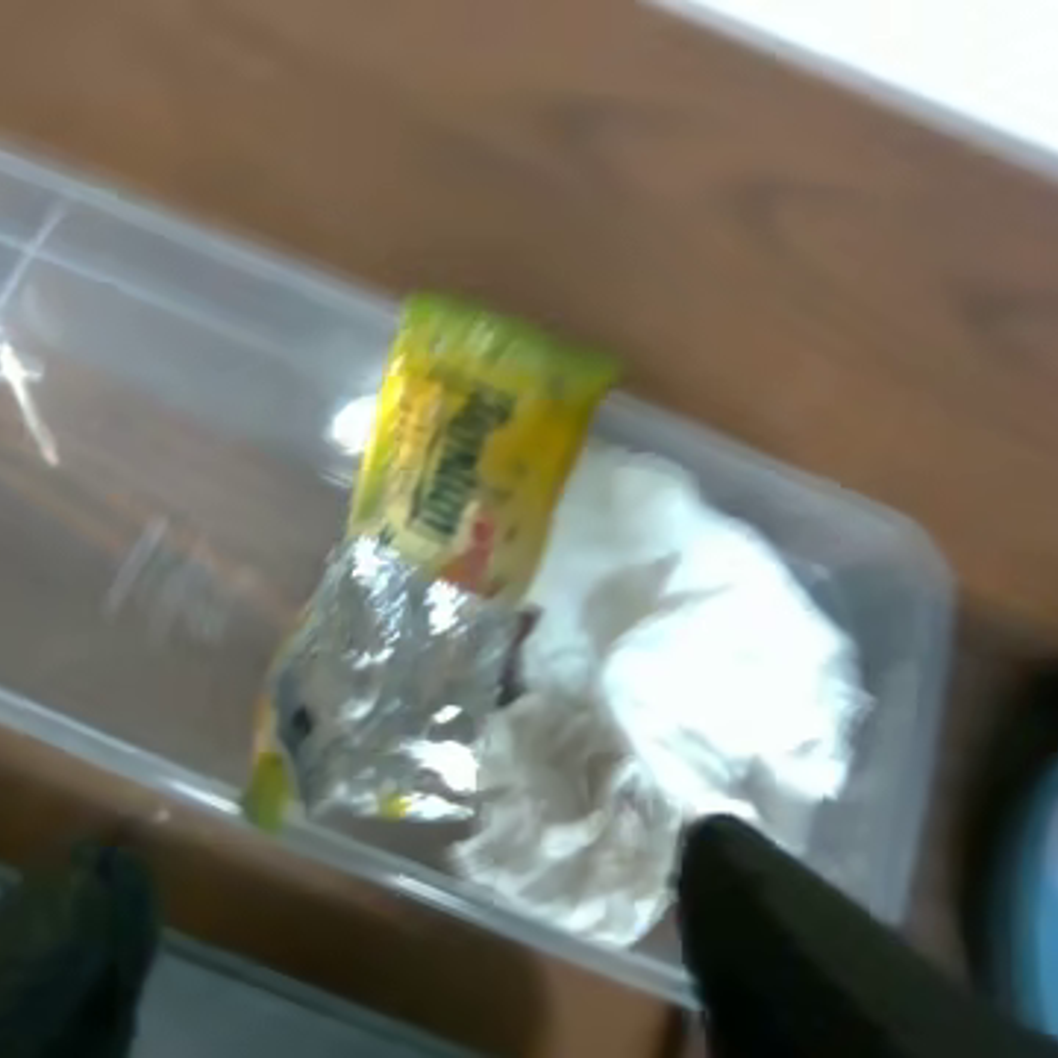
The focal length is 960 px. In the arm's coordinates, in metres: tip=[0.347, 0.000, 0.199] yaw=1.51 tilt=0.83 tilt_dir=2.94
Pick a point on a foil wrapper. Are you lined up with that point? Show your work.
Foil wrapper: pixel (415, 586)
Where the gripper would land if lowered straight down: (289, 885)
Gap right in the image: about 0.024 m
Gap up in the image: about 0.071 m
Image right, in the arm's axes = (cos(yaw), sin(yaw)) = (cos(1.51), sin(1.51)) = (0.061, 0.998)
Image up, in the arm's axes = (-sin(yaw), cos(yaw)) = (-0.998, 0.061)
Move = gap right * image right + gap up * image up = 0.024 * (0.061, 0.998) + 0.071 * (-0.998, 0.061) = (-0.069, 0.028) m
Goal = tip + move = (0.347, 0.000) + (-0.069, 0.028) = (0.278, 0.028) m
Length of the move = sqrt((-0.069)^2 + 0.028^2) = 0.074 m
Lined up (within 0.02 m)? 0.074 >= 0.02, so no
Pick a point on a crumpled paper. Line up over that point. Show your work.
Crumpled paper: pixel (695, 695)
Where the gripper would land if lowered straight down: (289, 885)
Gap right in the image: about 0.107 m
Gap up in the image: about 0.051 m
Image right, in the arm's axes = (cos(yaw), sin(yaw)) = (cos(1.51), sin(1.51)) = (0.061, 0.998)
Image up, in the arm's axes = (-sin(yaw), cos(yaw)) = (-0.998, 0.061)
Move = gap right * image right + gap up * image up = 0.107 * (0.061, 0.998) + 0.051 * (-0.998, 0.061) = (-0.044, 0.110) m
Goal = tip + move = (0.347, 0.000) + (-0.044, 0.110) = (0.303, 0.110) m
Length of the move = sqrt((-0.044)^2 + 0.110^2) = 0.118 m
Lined up before the move (within 0.02 m)? 0.118 >= 0.02, so no
